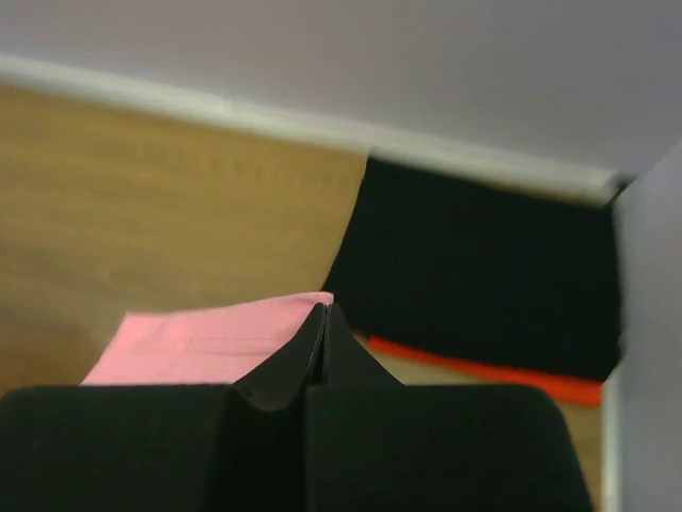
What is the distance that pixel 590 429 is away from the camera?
411 millimetres

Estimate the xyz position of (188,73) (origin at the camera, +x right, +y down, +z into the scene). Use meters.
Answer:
(-0.208, -0.249, 0.573)

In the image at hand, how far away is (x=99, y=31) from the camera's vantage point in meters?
0.55

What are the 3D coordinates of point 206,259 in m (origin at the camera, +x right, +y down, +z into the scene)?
(-0.157, 0.004, 0.493)

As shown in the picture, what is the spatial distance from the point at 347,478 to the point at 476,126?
555 millimetres

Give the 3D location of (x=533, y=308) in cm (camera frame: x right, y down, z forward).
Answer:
(19.0, 5.2, 41.5)

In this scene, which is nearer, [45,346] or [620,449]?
[620,449]

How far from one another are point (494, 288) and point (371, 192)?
0.17 m

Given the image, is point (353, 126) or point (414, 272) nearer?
point (414, 272)

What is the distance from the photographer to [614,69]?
0.41m

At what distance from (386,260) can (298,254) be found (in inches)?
4.21

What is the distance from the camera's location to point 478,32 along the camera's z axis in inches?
16.47

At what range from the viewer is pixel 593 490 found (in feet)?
1.27

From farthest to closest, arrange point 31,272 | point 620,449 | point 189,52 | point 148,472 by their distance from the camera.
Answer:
point 189,52 > point 31,272 > point 620,449 > point 148,472

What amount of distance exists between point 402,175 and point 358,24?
0.17m

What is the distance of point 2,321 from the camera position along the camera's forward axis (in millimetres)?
461

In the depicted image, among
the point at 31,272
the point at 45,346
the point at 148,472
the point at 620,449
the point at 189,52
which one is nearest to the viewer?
the point at 148,472

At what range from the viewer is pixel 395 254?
1.504 feet

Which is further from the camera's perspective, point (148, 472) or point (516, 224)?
point (516, 224)

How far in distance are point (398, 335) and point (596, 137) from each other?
0.34 metres

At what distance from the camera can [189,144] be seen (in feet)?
1.86

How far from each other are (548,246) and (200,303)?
0.38m

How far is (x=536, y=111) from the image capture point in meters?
0.48
